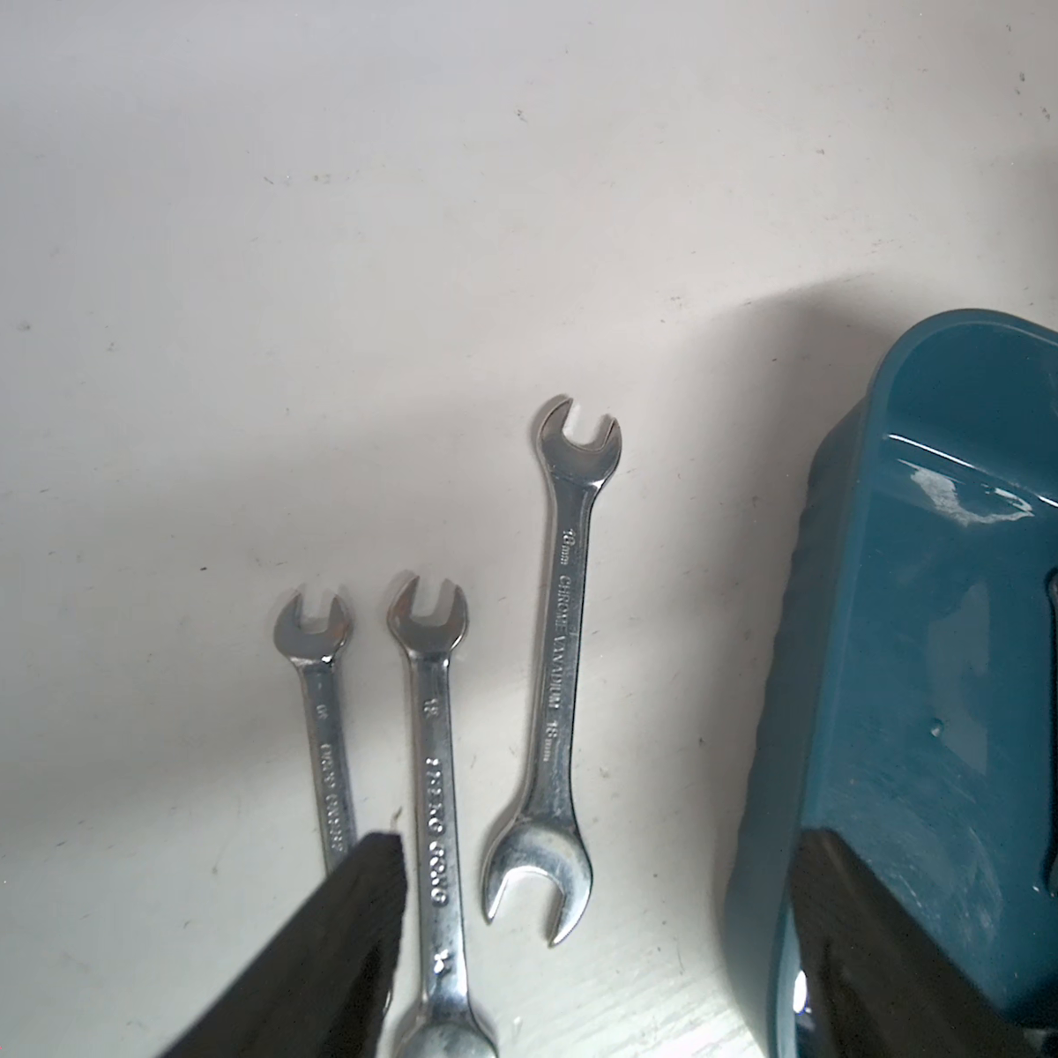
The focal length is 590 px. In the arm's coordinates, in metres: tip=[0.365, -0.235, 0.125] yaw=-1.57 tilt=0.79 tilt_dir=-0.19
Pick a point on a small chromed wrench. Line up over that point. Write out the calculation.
Small chromed wrench: pixel (538, 846)
Going straight down, the gripper lands at: (543, 782)
Gap right in the image ≈ -0.001 m
Gap up in the image ≈ -0.019 m
Image right, in the arm's axes = (cos(yaw), sin(yaw)) = (cos(-1.57), sin(-1.57)) = (0.001, -1.000)
Image up, in the arm's axes = (-sin(yaw), cos(yaw)) = (1.000, 0.001)
Move = gap right * image right + gap up * image up = -0.001 * (0.001, -1.000) + (-0.019) * (1.000, 0.001) = (-0.019, 0.001) m
Target = tip + move = (0.365, -0.235) + (-0.019, 0.001) = (0.346, -0.234) m
Length of the move = sqrt((-0.019)^2 + 0.001^2) = 0.019 m
Lined up before moving (within 0.02 m)? 0.019 < 0.02, so yes
